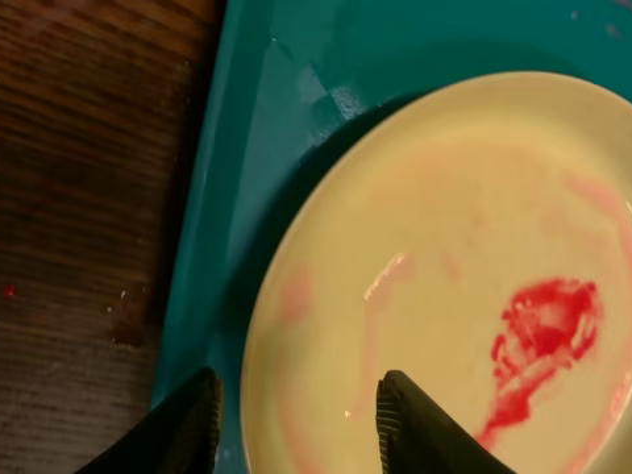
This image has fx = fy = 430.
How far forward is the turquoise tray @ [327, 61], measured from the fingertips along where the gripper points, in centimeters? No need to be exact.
7 cm
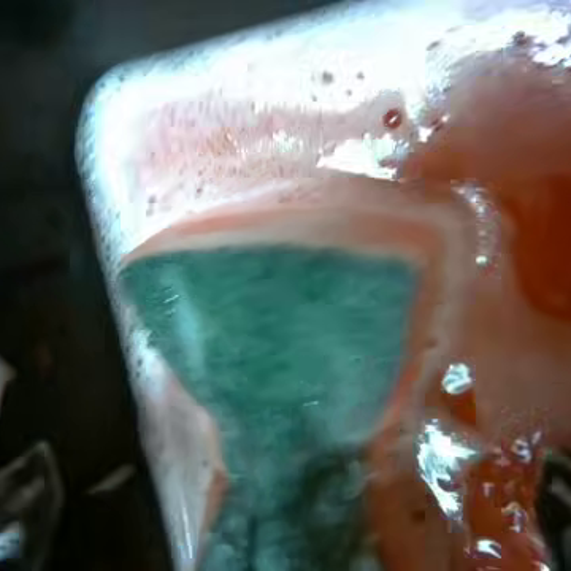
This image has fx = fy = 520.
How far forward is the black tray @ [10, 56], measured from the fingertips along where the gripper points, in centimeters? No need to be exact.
2 cm
